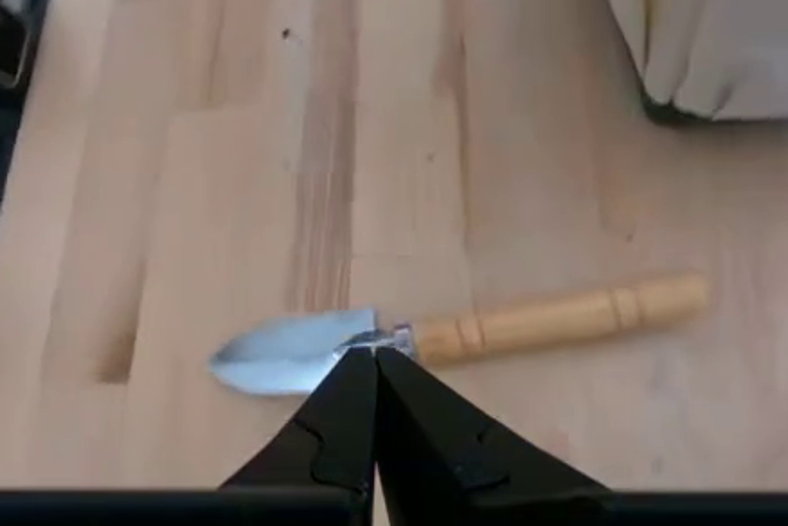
**Determine the physical width of the wooden tool handle.**
16 mm

**From end to end, how long is the wooden tool handle?**
92 mm

